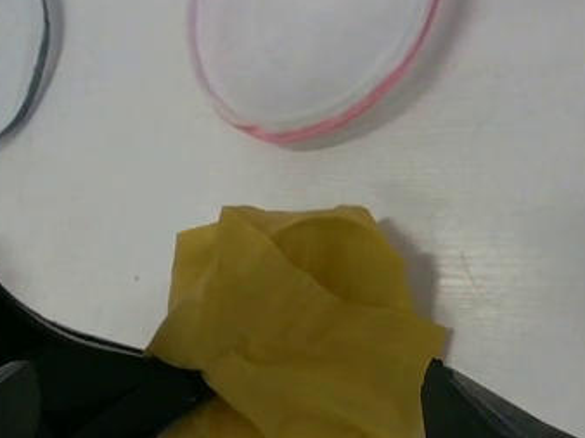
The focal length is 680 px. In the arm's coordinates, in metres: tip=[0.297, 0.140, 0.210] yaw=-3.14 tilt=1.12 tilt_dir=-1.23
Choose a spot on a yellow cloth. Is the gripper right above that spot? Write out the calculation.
Yellow cloth: pixel (293, 315)
Going straight down, the gripper lands at: (489, 388)
Offset right in the picture: about -0.064 m
Offset up in the picture: about 0.031 m
Picture right, in the arm's axes = (cos(yaw), sin(yaw)) = (cos(-3.14), sin(-3.14)) = (-1.000, -0.002)
Picture up, in the arm's axes = (-sin(yaw), cos(yaw)) = (0.002, -1.000)
Move = offset right * picture right + offset up * picture up = -0.064 * (-1.000, -0.002) + 0.031 * (0.002, -1.000) = (0.064, -0.031) m
Target = tip + move = (0.297, 0.140) + (0.064, -0.031) = (0.361, 0.109) m
Length of the move = sqrt(0.064^2 + (-0.031)^2) = 0.071 m
Lined up (within 0.02 m)? 0.071 >= 0.02, so no
